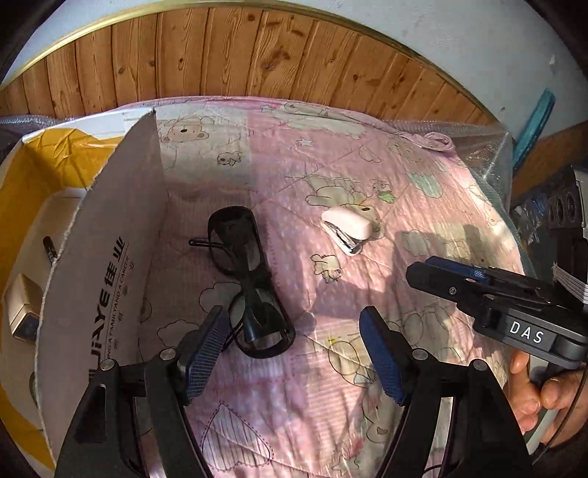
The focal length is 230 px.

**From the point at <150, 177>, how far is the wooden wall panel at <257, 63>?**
12.8 inches.

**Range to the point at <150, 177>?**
6.4 inches.

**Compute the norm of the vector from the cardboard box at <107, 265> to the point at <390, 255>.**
11.6 inches.

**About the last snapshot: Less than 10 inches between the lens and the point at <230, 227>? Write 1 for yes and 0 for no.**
1

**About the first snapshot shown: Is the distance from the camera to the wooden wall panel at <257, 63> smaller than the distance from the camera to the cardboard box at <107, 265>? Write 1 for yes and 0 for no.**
0

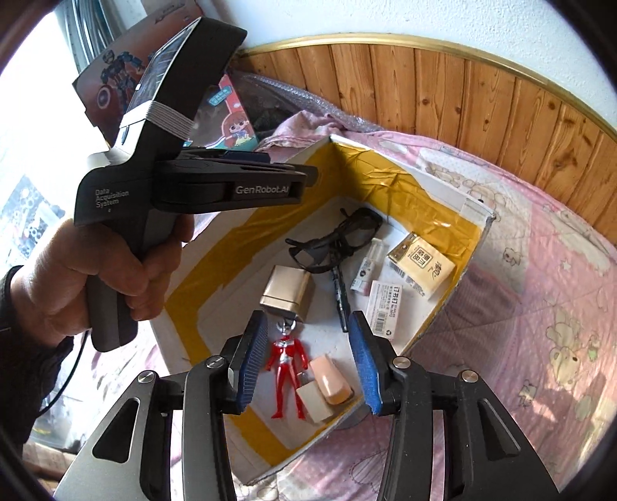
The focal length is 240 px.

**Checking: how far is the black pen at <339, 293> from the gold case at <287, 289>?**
2.5 inches.

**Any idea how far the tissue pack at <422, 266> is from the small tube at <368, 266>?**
2.8 inches.

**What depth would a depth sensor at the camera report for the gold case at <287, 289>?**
10.3 inches.

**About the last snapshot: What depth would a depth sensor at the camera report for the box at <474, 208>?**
7.3 inches.

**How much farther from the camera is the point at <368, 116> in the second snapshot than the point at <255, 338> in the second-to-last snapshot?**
11.3 inches.

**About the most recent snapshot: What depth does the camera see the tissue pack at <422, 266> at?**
10.2 inches.

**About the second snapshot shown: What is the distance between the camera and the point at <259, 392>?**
9.7 inches.

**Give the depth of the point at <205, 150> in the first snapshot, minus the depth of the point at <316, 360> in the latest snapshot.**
2.0 inches.

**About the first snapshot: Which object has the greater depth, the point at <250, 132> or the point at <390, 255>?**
The point at <250, 132>.

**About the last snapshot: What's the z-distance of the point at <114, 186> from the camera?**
2.7 inches.

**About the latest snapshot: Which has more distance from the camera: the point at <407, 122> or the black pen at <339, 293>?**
The point at <407, 122>.

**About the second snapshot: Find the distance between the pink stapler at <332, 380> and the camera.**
8.5 inches.

